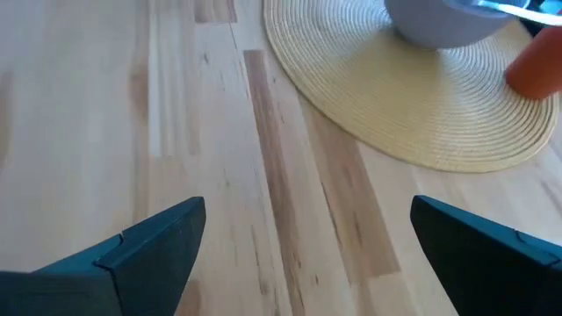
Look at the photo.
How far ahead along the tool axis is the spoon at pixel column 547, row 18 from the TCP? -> 6.8 inches
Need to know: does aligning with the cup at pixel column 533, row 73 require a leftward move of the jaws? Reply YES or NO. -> NO
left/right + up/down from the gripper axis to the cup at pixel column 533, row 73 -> right by 10.2 inches; up by 1.4 inches
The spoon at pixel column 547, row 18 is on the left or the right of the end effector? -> right
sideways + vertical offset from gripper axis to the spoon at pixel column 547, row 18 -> right by 8.3 inches; up by 3.2 inches
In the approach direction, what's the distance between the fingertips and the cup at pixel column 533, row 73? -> 8.9 inches
